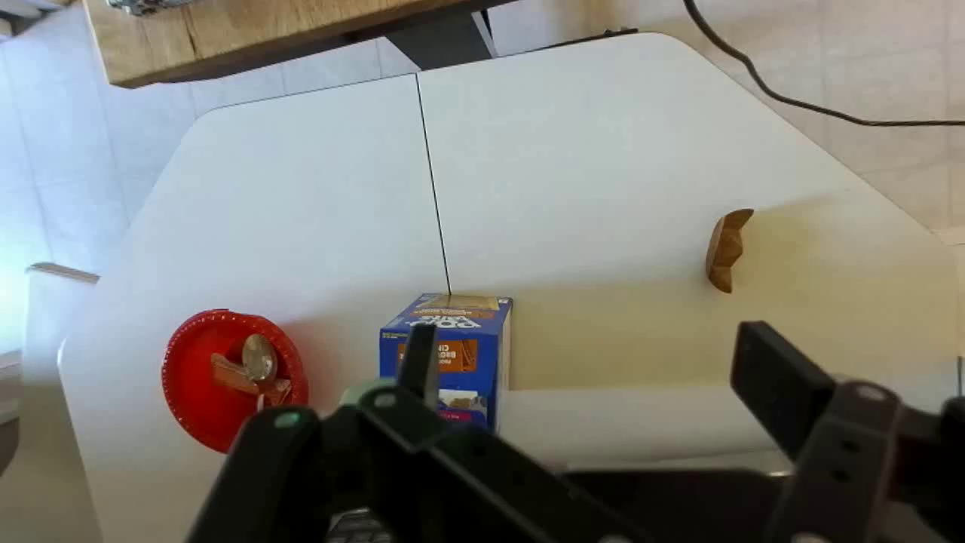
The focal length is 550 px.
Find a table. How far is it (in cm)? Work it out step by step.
Position in the image: (301, 204)
Opposite edges: (68, 339), (898, 210)
Size in the image = sqrt((898 - 68)^2 + (339 - 210)^2) = 840 px
Real size ≈ 84.5 cm
Distance = focal length * real size / size in the image = 550 * 84.5 / 840 = 55.3 cm
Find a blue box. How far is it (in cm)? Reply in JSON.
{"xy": [459, 346], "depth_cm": 40.8}
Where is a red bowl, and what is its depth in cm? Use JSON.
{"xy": [188, 370], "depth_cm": 56.3}
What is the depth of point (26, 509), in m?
1.013
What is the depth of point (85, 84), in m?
1.404
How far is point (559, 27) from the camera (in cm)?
121.0
